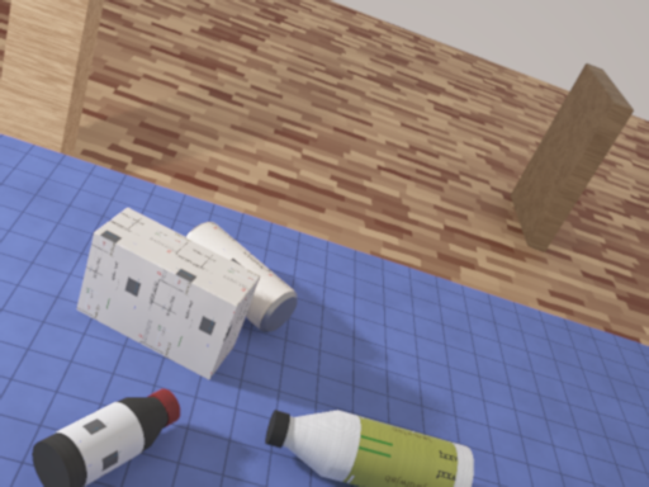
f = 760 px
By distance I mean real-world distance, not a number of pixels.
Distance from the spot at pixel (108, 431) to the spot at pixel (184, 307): 143 mm
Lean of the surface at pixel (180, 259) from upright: 90 degrees
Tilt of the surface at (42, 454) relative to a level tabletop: 90 degrees
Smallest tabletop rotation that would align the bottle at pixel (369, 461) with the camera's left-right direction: 2 degrees
